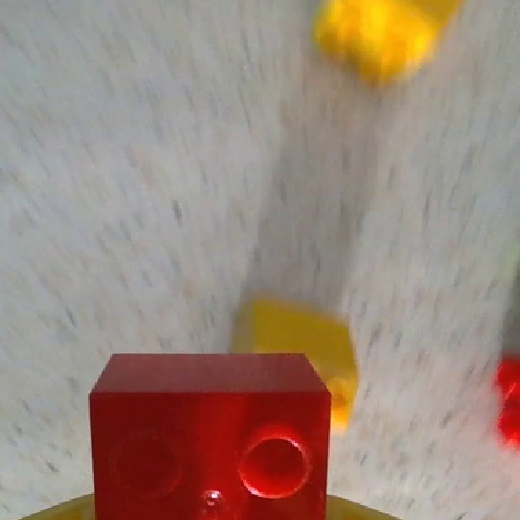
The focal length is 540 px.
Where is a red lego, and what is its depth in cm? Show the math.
Location: (208, 444)
Endpoints: (95, 506), (324, 506)
Apparent size = 324 - 95 = 229 px
True size ~ 3.0 cm
Distance = focal length * true size / apparent size = 540 * 3.0 / 229 = 7.1 cm
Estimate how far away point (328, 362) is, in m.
0.147
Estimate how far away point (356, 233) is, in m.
0.177
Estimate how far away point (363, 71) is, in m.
0.173
